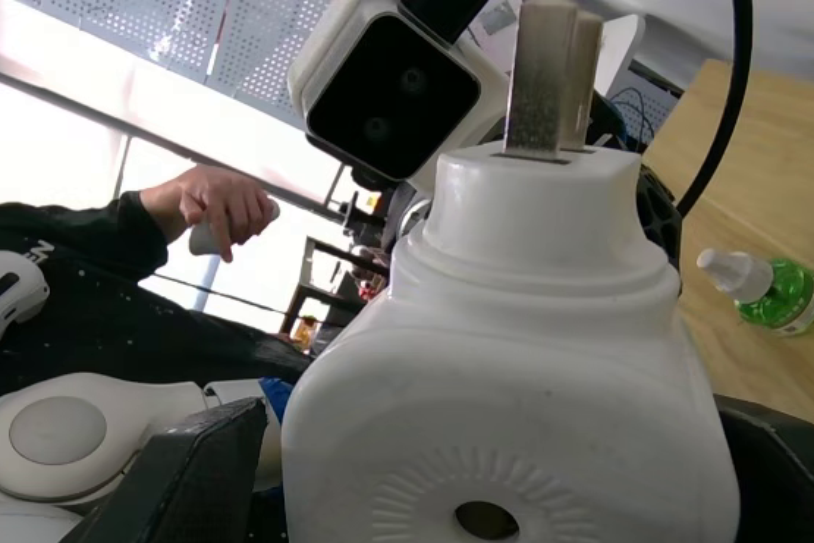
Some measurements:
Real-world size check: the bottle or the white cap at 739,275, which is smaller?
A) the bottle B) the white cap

B

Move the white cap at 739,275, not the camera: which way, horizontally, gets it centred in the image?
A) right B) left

B

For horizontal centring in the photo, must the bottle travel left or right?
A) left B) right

A

